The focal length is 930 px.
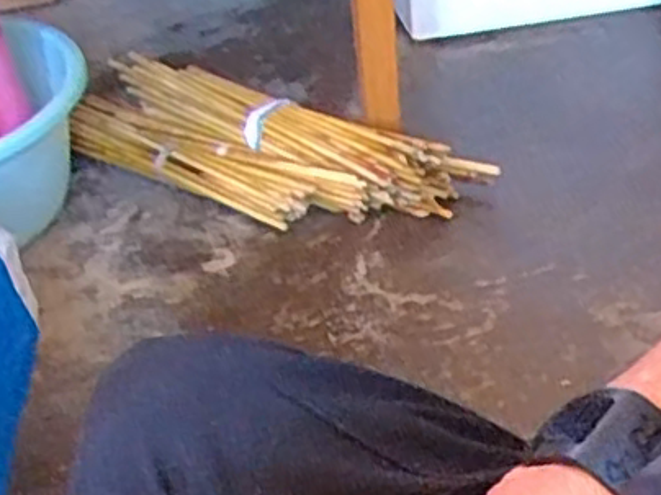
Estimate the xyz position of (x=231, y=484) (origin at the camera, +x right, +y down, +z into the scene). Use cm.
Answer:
(-3.7, 9.0, 35.2)

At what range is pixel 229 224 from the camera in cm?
123.7

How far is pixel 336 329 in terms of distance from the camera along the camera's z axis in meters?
1.08

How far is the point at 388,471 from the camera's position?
0.36 meters

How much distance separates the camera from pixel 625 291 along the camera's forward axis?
1.08 metres

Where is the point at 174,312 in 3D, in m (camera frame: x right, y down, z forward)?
(-0.187, 0.078, 1.118)

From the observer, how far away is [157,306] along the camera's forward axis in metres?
1.12

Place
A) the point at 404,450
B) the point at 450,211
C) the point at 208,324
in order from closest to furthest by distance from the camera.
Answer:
the point at 404,450 → the point at 208,324 → the point at 450,211

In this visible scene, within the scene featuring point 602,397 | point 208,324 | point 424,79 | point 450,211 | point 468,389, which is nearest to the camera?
point 602,397

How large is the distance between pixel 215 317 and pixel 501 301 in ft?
1.11

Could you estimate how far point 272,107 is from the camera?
4.344ft

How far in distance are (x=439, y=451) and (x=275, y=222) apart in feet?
2.82

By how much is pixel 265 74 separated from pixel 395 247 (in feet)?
1.68

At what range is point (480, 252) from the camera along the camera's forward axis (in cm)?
115.0

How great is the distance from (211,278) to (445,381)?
0.33m

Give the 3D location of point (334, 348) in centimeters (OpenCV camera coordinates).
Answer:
(0.5, 11.6, 106.4)

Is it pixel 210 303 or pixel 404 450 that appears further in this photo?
pixel 210 303

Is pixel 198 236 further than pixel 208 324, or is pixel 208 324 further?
pixel 198 236

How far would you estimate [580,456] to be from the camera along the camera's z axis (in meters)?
0.28

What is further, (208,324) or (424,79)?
(424,79)

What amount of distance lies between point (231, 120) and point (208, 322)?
0.36 meters

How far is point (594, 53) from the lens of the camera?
1569 mm

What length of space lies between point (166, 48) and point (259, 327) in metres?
0.69
